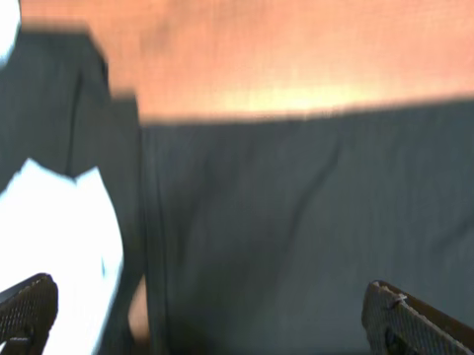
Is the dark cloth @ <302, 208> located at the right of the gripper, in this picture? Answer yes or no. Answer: Yes
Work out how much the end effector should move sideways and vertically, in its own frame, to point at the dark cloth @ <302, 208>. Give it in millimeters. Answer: 91 millimeters right, then 98 millimeters down
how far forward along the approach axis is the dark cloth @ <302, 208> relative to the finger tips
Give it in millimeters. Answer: Around 207 millimeters
